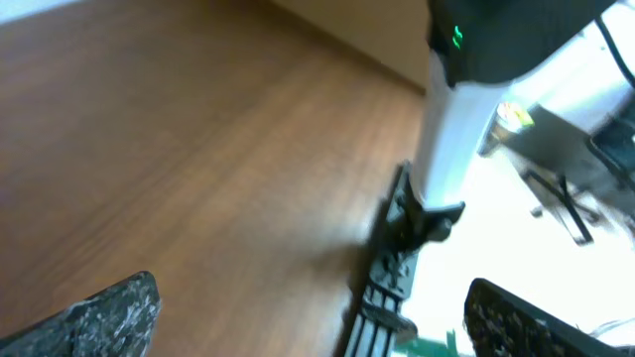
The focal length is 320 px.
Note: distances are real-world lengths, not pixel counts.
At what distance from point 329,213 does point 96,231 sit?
33.2 centimetres

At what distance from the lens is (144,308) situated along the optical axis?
0.284ft

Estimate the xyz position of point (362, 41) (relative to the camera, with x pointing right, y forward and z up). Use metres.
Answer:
(0.126, 0.913, 0.392)

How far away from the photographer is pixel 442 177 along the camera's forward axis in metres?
0.373

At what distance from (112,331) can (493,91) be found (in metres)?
0.300

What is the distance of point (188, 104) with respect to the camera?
22.81 inches

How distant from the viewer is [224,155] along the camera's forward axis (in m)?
0.540

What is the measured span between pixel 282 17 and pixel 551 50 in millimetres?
797

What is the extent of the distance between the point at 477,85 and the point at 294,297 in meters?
0.339

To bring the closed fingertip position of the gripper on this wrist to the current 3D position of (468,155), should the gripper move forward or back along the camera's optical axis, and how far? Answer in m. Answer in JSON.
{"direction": "forward", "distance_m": 0.249}

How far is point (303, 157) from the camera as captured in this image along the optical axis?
1.972ft

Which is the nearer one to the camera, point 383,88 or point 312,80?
point 312,80

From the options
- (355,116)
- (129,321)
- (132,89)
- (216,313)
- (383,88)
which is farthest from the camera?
(383,88)

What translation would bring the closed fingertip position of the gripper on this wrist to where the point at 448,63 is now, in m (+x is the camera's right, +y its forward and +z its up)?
(0.103, 0.156, 0.124)

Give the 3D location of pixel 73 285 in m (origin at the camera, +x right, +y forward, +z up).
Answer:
(-0.277, 0.361, -0.120)

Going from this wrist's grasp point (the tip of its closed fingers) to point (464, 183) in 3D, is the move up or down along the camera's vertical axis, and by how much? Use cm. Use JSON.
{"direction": "up", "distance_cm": 2.8}

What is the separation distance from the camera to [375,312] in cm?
44.8

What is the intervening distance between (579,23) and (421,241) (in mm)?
339

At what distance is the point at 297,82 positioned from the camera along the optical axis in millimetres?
729

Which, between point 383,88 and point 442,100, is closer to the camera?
point 442,100

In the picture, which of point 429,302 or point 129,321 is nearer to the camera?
point 129,321

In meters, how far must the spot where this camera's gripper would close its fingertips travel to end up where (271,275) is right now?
0.372

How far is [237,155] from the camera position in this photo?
1.802ft

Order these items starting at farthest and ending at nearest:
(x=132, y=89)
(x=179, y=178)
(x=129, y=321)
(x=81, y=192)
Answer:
(x=132, y=89) > (x=179, y=178) > (x=81, y=192) > (x=129, y=321)

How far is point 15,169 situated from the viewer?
41.2cm

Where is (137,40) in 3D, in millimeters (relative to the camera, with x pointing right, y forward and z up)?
(-359, 633, 276)

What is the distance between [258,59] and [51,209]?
0.494 m
